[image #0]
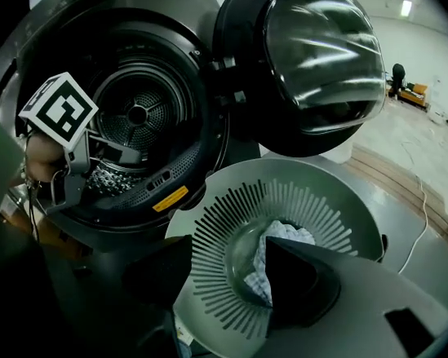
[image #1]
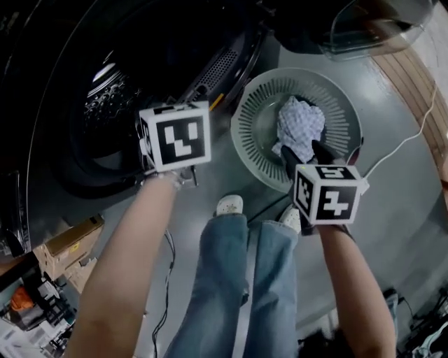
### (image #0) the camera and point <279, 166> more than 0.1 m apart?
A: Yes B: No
A

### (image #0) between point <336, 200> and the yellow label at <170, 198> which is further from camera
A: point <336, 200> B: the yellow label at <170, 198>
B

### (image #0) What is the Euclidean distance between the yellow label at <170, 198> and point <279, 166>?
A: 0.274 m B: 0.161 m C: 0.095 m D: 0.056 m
A

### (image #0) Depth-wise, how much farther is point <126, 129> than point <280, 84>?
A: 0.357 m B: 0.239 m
A

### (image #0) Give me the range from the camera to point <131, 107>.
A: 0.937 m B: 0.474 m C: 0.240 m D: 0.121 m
B

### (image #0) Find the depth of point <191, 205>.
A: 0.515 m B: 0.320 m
B

